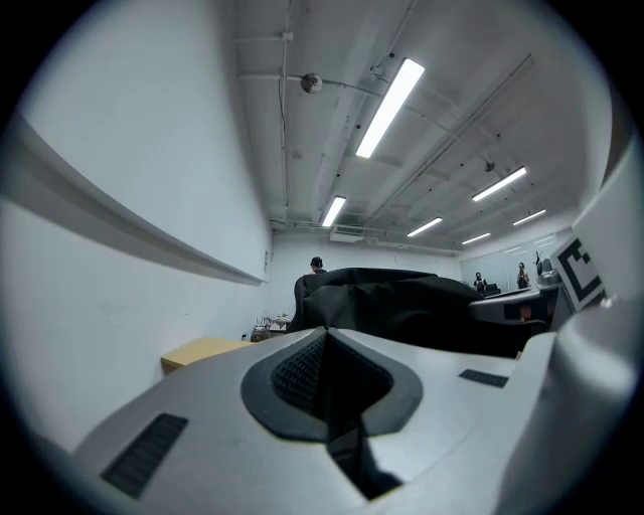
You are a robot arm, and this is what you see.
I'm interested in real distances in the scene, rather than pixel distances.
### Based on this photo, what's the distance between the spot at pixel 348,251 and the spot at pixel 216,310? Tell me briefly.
3.86 m or so.

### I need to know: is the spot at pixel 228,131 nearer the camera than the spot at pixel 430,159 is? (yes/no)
Yes

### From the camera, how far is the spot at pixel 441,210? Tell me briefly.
About 3.81 m.

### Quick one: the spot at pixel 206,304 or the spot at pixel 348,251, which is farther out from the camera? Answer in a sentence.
The spot at pixel 348,251 is the farther one.

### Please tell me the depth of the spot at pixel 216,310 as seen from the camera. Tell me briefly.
Estimated at 1.42 m.

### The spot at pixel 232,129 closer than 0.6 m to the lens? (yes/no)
No

